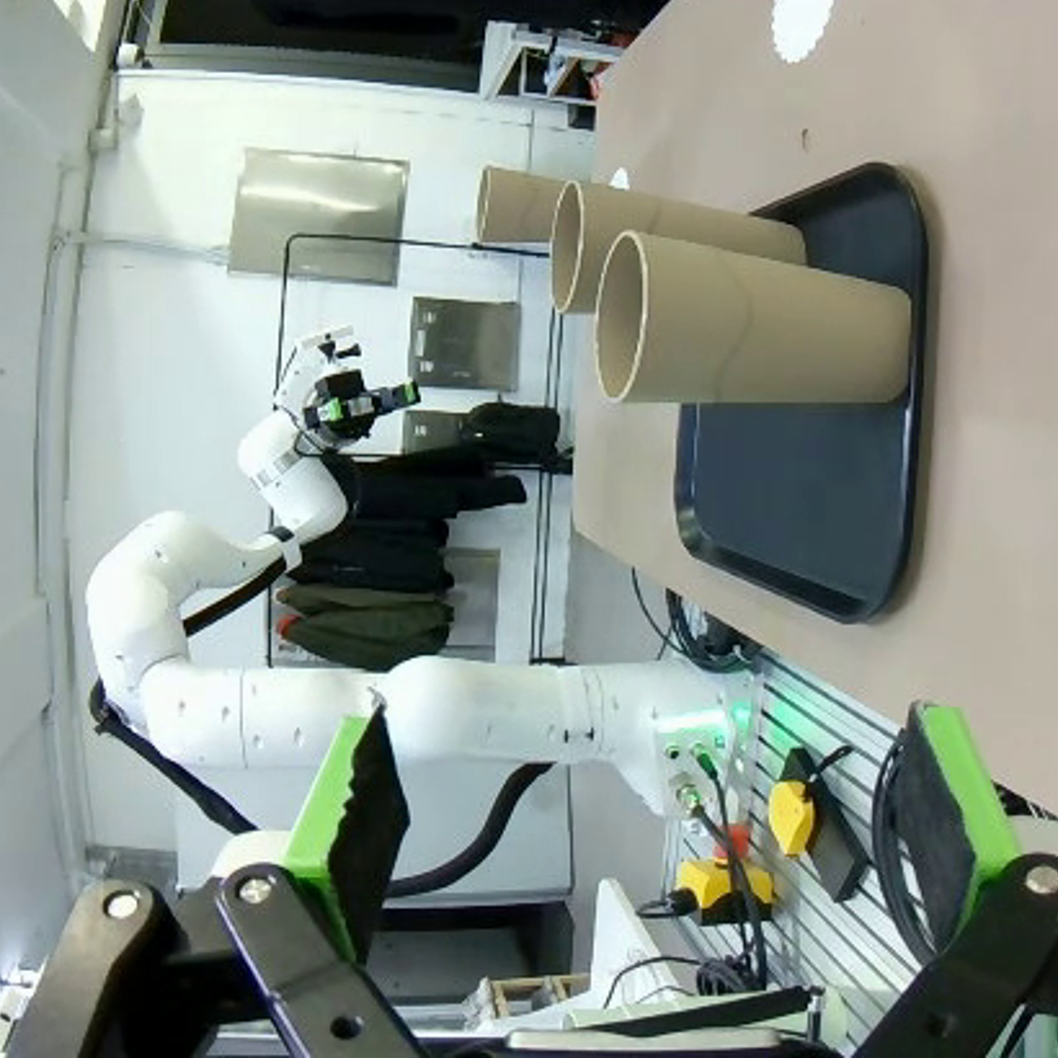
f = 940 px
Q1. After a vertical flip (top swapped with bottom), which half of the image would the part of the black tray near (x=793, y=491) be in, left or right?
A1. Right

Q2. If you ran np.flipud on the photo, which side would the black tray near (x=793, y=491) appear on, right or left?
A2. Right

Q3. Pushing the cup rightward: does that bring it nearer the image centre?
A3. No

